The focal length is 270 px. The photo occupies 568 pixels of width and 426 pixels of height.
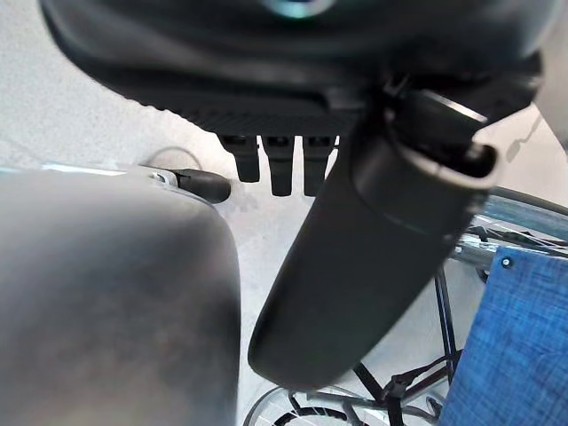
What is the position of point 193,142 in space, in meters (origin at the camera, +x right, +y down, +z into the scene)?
(-0.238, -0.181, 0.619)

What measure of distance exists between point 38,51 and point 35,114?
129mm

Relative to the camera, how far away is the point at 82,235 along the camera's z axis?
0.104 meters

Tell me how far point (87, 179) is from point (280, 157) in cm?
10.3

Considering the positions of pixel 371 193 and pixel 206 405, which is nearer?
pixel 371 193

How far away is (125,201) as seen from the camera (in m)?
0.134

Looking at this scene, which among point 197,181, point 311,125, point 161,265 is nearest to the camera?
point 311,125

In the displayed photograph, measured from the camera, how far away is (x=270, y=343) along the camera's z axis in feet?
0.257

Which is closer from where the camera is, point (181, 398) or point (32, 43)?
point (181, 398)

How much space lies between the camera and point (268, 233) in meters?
0.643

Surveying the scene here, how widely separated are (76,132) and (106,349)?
2.259ft

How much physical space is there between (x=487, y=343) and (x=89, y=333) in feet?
1.522

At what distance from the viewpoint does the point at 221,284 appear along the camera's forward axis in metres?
0.125

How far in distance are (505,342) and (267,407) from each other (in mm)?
545

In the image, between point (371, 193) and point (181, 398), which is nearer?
point (371, 193)

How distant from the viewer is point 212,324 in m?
0.108

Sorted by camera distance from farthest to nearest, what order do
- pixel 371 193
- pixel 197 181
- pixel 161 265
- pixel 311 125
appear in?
pixel 197 181
pixel 161 265
pixel 311 125
pixel 371 193

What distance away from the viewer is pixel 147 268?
0.372 ft

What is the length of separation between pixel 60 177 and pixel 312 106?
148 millimetres

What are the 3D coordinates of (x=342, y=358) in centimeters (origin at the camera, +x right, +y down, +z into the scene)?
(1.2, 3.7, 7.3)

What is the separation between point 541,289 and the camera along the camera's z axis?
0.340 metres

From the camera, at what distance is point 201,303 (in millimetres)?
114

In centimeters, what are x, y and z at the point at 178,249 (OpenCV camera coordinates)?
(-5.4, 1.3, 12.4)
